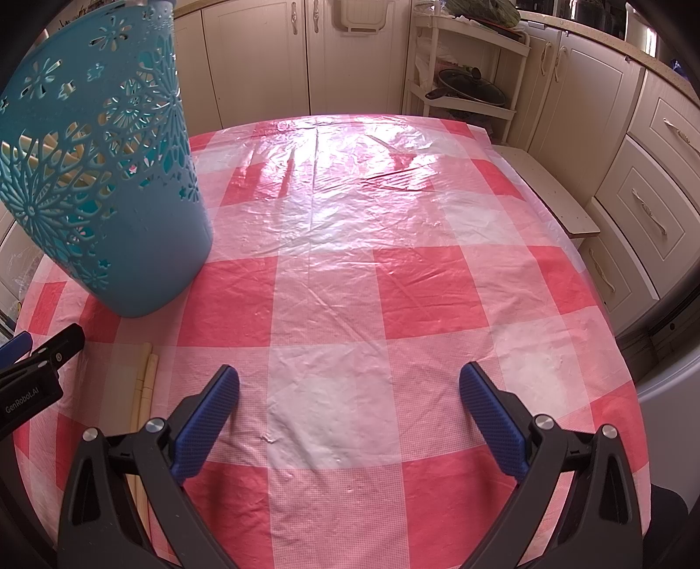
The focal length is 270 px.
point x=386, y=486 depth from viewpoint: 8.6 cm
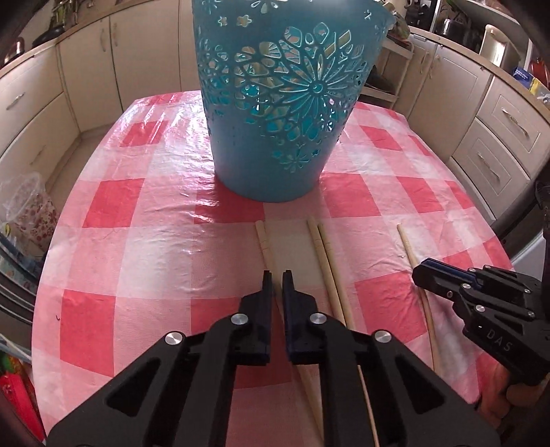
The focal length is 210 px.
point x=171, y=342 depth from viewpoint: 6.2 cm
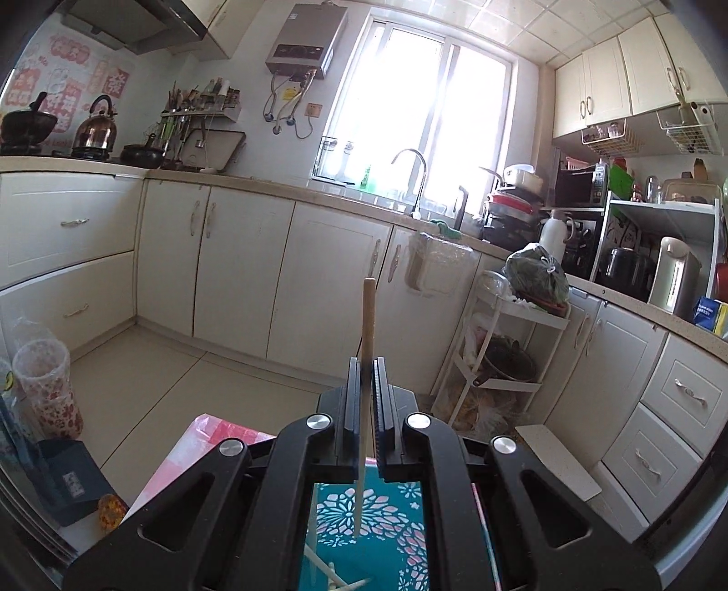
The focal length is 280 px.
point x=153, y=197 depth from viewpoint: 90.7 cm
